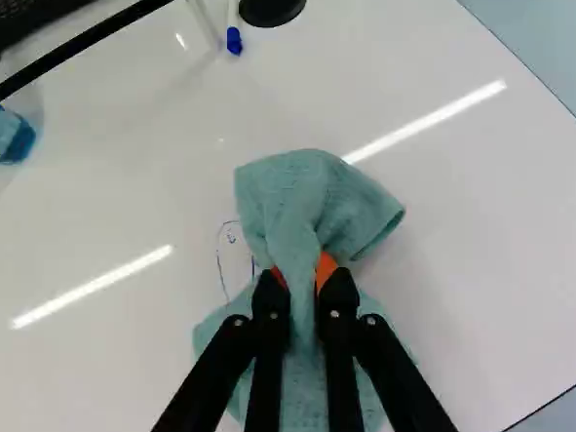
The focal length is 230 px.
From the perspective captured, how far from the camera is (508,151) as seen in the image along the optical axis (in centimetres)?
20.8

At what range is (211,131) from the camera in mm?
270

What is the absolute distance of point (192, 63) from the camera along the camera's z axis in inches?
11.87

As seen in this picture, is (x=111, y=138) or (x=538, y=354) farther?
(x=111, y=138)

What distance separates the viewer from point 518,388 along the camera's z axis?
0.530ft

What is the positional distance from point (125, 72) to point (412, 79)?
0.357 metres

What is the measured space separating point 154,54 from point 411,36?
0.322m

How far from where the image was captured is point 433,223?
0.204m

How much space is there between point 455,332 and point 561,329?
8.5cm

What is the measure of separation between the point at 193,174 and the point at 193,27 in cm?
21.5

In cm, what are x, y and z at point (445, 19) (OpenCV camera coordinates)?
(18.3, -22.7, 25.7)

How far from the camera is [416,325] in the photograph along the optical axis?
186mm

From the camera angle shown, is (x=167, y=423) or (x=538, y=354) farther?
(x=538, y=354)

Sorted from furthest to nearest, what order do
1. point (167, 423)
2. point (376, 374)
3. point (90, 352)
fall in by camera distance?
point (90, 352) > point (376, 374) > point (167, 423)

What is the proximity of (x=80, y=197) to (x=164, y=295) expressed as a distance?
0.159 m

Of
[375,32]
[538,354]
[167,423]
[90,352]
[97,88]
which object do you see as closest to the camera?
[167,423]

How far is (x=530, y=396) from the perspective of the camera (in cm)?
15.9

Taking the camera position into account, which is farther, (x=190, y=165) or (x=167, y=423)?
(x=190, y=165)

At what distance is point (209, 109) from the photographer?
278 millimetres

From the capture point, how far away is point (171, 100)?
29.1 cm

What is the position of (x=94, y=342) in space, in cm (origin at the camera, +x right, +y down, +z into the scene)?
(-18.7, 12.2, 22.9)

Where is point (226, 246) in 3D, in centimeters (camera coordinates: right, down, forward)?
(-6.0, 3.0, 23.2)

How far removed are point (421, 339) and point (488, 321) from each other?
0.057 meters
